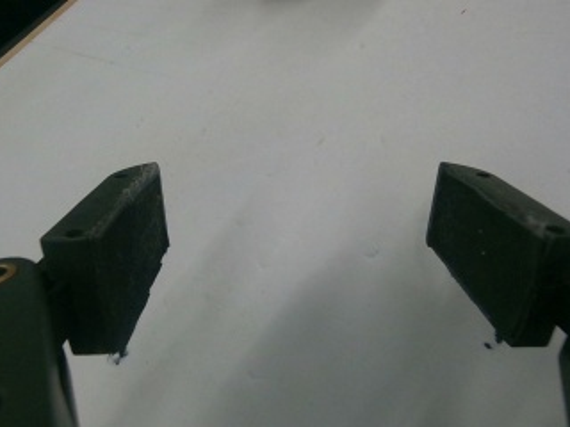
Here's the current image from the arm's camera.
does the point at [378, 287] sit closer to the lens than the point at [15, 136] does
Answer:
yes
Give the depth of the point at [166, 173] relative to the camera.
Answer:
6.8in
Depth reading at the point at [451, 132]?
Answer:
5.2in
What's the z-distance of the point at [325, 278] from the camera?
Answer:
4.7in
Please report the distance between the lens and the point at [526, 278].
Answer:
2.9in
